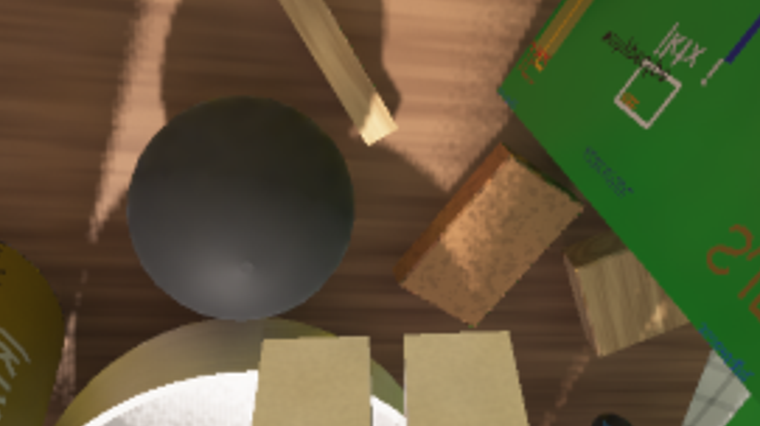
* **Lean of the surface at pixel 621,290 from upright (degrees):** 90
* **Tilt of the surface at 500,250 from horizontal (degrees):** 0
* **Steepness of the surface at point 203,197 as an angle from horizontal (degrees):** 38
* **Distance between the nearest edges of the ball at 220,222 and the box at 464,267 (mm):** 35
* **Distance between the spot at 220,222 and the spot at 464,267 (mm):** 95
